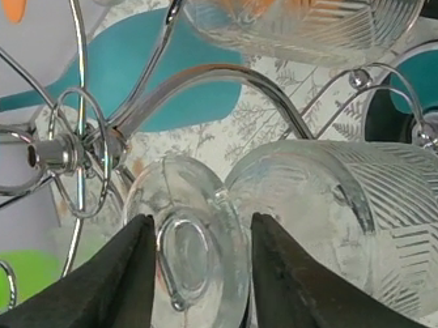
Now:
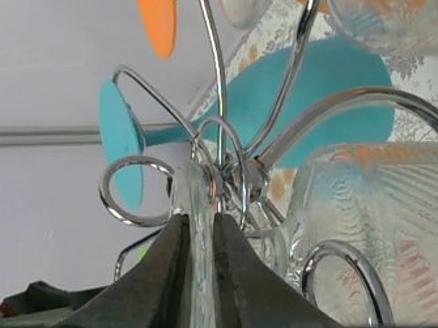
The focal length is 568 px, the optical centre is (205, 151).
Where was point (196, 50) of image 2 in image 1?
[43, 46]
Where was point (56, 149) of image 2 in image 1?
out of view
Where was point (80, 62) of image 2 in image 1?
out of view
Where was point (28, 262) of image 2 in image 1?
out of view
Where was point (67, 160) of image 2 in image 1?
out of view
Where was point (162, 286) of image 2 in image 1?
on the gripper
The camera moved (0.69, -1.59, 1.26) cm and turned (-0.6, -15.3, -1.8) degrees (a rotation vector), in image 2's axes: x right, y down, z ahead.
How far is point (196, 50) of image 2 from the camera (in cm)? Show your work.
Match in image 1: (43, 46)
Lens distortion: small
Corrected for the turn = (43, 46) rotated by (0.6, 15.3, 1.8) degrees = (202, 41)
Disparity in y = 41 - 50 = -9 px, too small to triangulate
Depth by eye ≈ 92.6 cm
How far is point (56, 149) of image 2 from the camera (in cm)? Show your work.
Match in image 1: out of view, so can't triangulate
Depth by eye ≈ 108.6 cm
